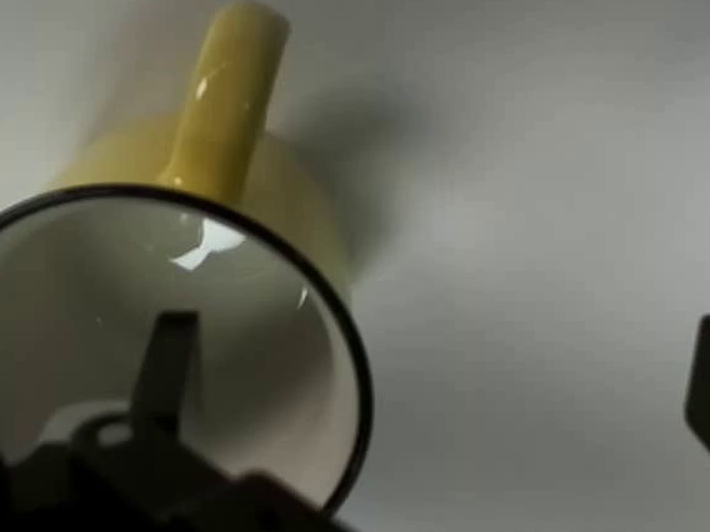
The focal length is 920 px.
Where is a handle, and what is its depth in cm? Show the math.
Position in the image: (250, 29)
Opposite edges: (189, 87), (266, 111)
Apparent span = √((266 - 189)² + (111 - 87)²) = 81 px
Physical span ≈ 1.6 cm
Depth = focal length · physical span / apparent span = 920 · 1.6 / 81 = 18.2 cm
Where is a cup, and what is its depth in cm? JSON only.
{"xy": [94, 276], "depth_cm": 26.4}
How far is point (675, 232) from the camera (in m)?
0.25
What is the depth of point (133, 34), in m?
0.24
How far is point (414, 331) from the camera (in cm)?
27.1
